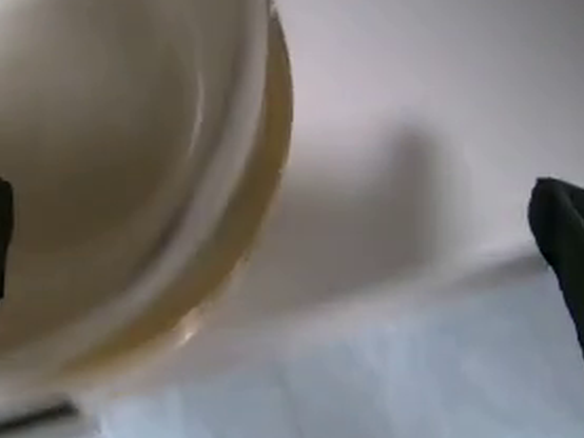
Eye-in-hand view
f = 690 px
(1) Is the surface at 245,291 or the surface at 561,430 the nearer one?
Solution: the surface at 245,291
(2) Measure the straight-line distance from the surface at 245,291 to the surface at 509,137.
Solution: 8.8 cm
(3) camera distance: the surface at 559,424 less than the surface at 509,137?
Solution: no
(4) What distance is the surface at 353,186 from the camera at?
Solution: 20.9 cm
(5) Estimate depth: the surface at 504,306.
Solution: 57.1 cm
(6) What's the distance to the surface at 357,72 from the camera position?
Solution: 21.2 cm
